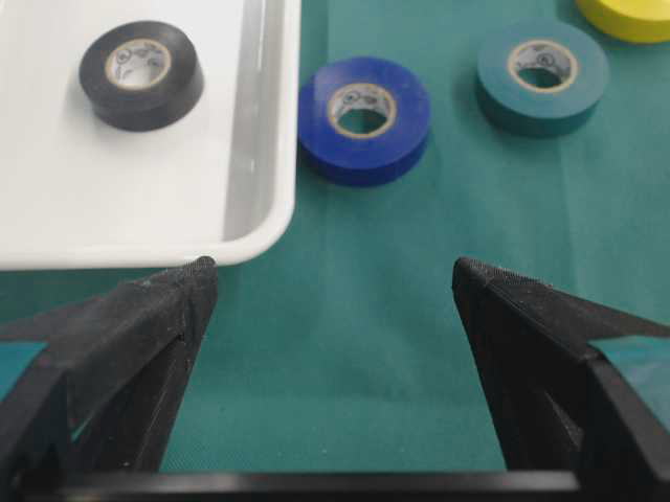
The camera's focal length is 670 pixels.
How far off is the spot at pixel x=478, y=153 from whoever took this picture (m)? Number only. 0.362
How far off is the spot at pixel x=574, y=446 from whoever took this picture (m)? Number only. 0.123
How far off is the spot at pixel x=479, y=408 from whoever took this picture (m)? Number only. 0.299
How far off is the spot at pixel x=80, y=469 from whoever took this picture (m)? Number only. 0.095
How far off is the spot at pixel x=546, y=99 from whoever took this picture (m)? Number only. 0.353
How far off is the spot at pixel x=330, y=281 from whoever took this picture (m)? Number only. 0.332
